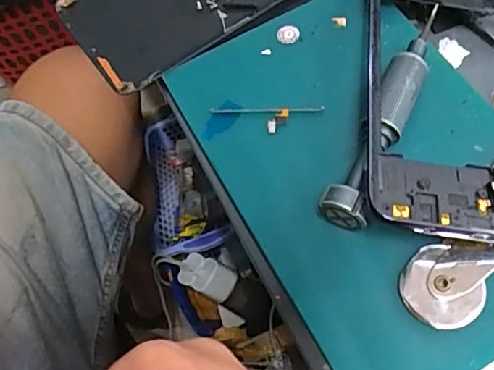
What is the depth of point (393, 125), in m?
0.195
